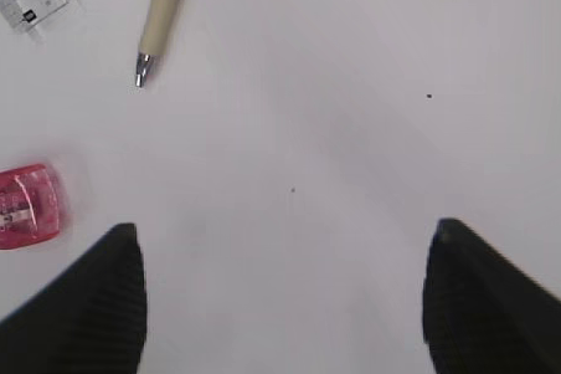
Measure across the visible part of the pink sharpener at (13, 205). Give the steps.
Physical size ≈ 3.6 cm
Opposite edges: (5, 172), (24, 246)
Size in pixels = √((24 - 5)² + (246 - 172)²) = 76 px
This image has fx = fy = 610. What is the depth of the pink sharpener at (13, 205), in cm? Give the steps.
Distance = focal length · physical size / size in pixels = 610 · 3.6 / 76 = 28.9 cm
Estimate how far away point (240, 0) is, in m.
0.297
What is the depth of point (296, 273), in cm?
29.6
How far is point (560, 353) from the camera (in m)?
0.074
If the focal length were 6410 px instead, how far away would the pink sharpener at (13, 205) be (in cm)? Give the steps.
Distance = focal length · physical size / size in pixels = 6410 · 3.6 / 76 = 303.6 cm
